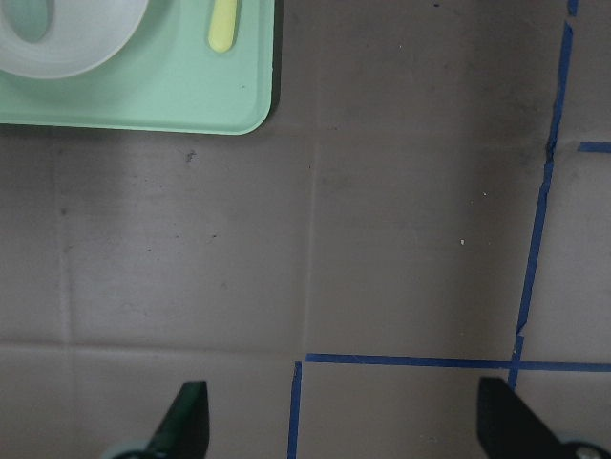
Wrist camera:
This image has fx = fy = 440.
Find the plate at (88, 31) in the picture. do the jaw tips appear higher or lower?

Lower

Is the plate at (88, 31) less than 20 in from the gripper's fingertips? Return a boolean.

True

